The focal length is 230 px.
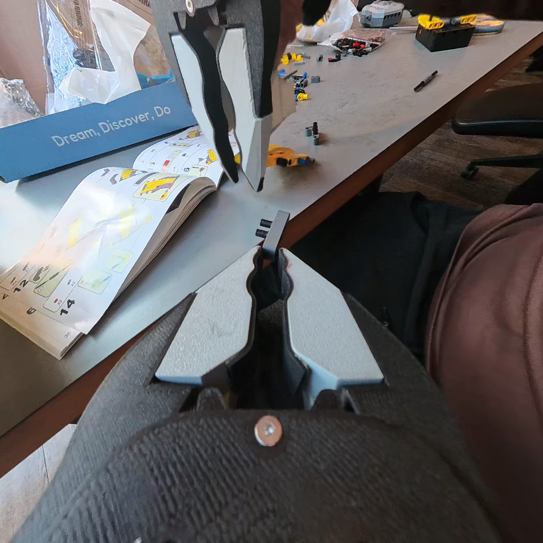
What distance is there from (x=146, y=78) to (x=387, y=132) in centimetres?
31.5

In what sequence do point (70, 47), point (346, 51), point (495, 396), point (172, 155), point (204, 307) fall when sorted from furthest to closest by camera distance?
point (346, 51), point (70, 47), point (172, 155), point (495, 396), point (204, 307)

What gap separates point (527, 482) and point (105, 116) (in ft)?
1.603

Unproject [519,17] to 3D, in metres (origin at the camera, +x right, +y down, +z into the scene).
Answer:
(0.212, -0.217, 0.195)

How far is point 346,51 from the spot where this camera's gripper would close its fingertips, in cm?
53.7

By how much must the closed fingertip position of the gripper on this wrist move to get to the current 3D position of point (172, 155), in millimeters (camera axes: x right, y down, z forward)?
(-116, -123, 118)

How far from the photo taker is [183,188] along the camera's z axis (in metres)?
0.198

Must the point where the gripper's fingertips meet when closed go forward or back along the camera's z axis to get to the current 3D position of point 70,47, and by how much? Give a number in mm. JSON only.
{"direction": "forward", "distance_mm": 213}

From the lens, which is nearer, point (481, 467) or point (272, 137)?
point (481, 467)

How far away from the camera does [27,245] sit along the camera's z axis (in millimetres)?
222

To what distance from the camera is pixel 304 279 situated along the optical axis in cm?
10.3

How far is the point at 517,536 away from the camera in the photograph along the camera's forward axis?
11.4 centimetres

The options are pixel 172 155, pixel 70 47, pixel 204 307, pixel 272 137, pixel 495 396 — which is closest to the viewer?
pixel 204 307

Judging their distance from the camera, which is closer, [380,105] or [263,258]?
[263,258]

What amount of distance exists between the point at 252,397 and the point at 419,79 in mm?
466

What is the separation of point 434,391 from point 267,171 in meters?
0.237

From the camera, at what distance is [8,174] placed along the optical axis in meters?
0.291

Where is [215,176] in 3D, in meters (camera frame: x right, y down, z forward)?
(-0.059, -0.100, 0.240)

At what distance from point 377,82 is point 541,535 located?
47.9 centimetres

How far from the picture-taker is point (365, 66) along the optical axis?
400 millimetres

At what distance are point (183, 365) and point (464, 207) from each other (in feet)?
4.622

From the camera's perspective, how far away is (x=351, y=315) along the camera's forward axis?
0.085 meters

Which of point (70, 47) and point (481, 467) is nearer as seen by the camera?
point (481, 467)

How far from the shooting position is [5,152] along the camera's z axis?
276mm

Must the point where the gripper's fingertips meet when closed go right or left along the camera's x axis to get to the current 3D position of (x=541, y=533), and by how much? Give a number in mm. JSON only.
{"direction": "right", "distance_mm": 127}

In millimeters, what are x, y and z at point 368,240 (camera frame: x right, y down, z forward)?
(124, -40, 291)

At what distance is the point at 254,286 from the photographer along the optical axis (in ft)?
0.354
